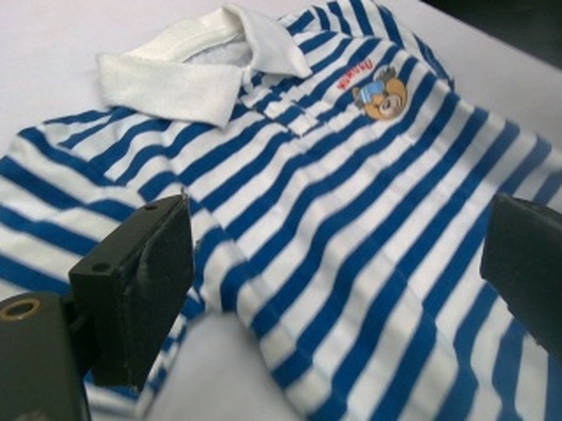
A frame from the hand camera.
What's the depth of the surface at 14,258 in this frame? 6.0 in
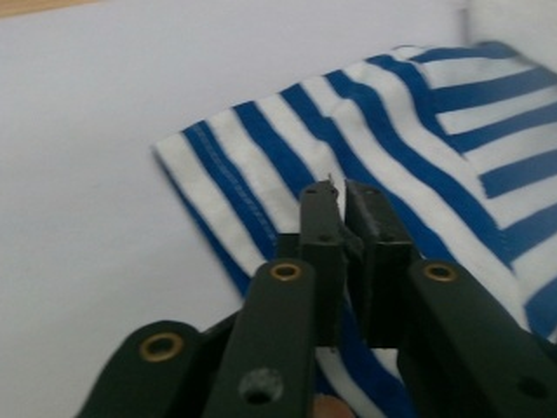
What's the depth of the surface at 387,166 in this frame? 4.7 in
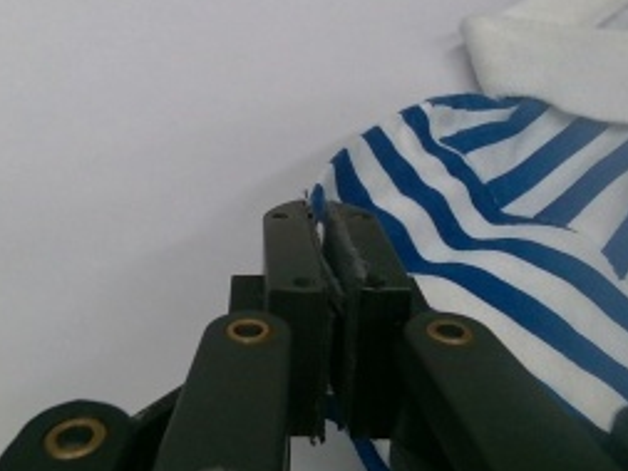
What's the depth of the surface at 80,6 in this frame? 8.3 in
